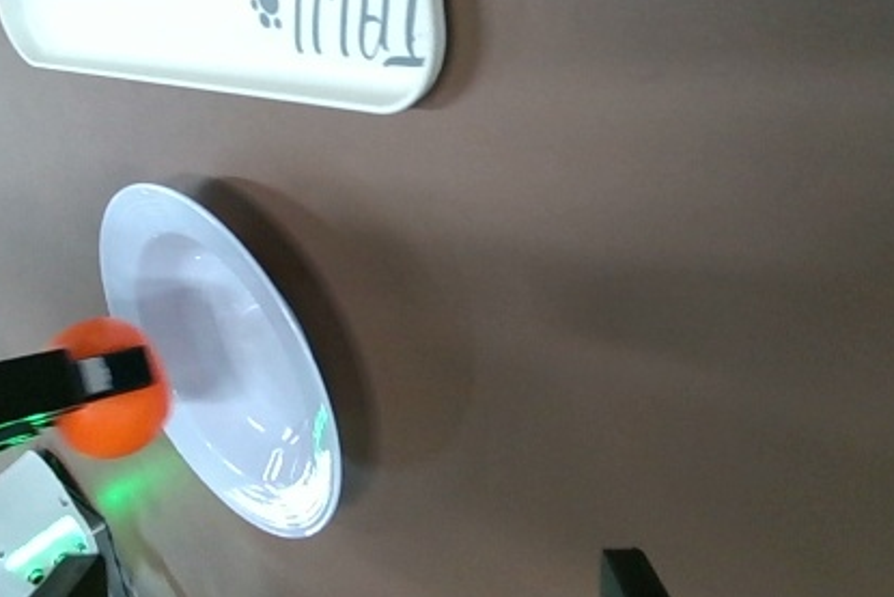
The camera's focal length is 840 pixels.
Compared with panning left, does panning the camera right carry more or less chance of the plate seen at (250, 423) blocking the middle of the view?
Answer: Less
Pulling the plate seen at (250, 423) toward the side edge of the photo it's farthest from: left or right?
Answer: Right
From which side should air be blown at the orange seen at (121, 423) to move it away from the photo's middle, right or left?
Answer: Right
